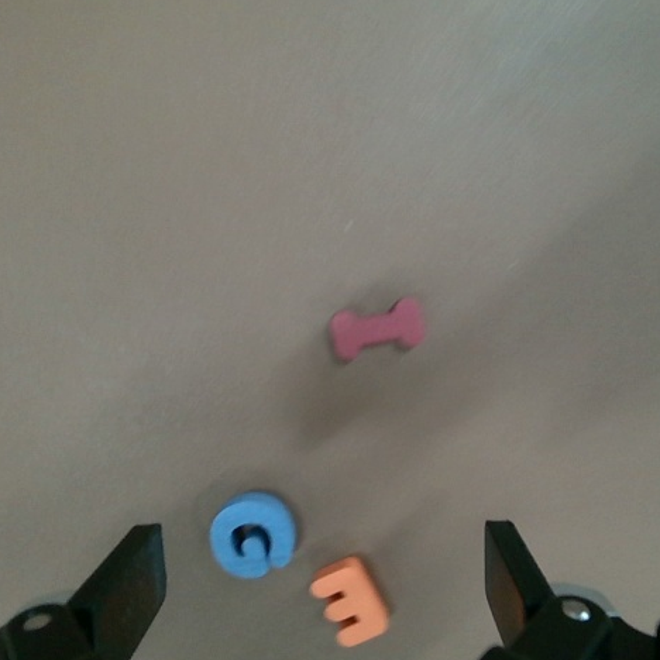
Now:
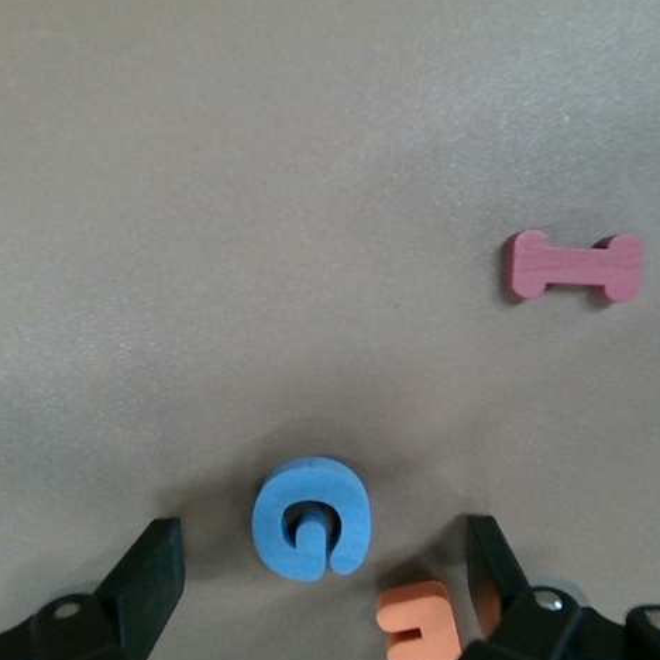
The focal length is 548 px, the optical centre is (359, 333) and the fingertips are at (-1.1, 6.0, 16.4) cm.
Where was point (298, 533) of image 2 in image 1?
[244, 547]
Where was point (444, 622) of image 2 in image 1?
[360, 583]
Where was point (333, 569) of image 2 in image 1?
[273, 565]
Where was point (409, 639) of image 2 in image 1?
[338, 599]
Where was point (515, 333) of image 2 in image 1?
[353, 381]
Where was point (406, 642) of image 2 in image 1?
[336, 601]
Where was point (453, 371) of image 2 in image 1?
[320, 416]
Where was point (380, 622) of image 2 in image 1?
[314, 591]
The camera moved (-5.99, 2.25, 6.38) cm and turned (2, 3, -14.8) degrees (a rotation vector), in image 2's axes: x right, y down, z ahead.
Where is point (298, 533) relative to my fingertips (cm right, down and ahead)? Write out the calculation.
Match in image 1: (244, 547)
Lens distortion: small
Corrected for the turn = (244, 547) rotated by (-2, -3, 14.8) degrees = (157, 531)
Disparity in x = 157 - 298 = -141 px
Pixels from centre = 157 - 359 = -202 px
Depth = (focal length · move right - pixels from centre · move ahead) / disparity = (548 · (-5.99) - (-202) · 6.38) / (-141) = (-3282.52 - (-1288.76)) / (-141) = -1993.76 / (-141) = 14.1 cm
Right of the camera = (x - centre x) · depth / focal length = (298 - 359) · 14.1 / 548 = -1.6 cm
Down from the camera = (y - centre y) · depth / focal length = (533 - 333) · 14.1 / 548 = 5.1 cm
Offset = (right, down, depth) - fingertips = (-1.6, 5.1, 14.1) - (-1.1, 6.0, 16.4) = (-0.5, -0.9, -2.3) cm
Is that point where the fingertips would close? maybe
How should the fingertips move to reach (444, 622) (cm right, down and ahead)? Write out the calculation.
Match in image 1: (360, 583)
Lens distortion: small
Corrected for the turn = (360, 583) rotated by (-2, -3, 14.8) degrees = (264, 595)
Disparity in x = 264 - 444 = -180 px
Pixels from centre = 264 - 359 = -95 px
Depth = (focal length · move right - pixels from centre · move ahead) / disparity = (548 · (-5.99) - (-95) · 6.38) / (-180) = (-3282.52 - (-606.1)) / (-180) = -2676.42 / (-180) = 14.9 cm
Right of the camera = (x - centre x) · depth / focal length = (444 - 359) · 14.9 / 548 = 2.3 cm
Down from the camera = (y - centre y) · depth / focal length = (622 - 333) · 14.9 / 548 = 7.9 cm
Offset = (right, down, depth) - fingertips = (2.3, 7.9, 14.9) - (-1.1, 6.0, 16.4) = (3.4, 1.9, -1.5) cm
Is that point where the fingertips would close? maybe
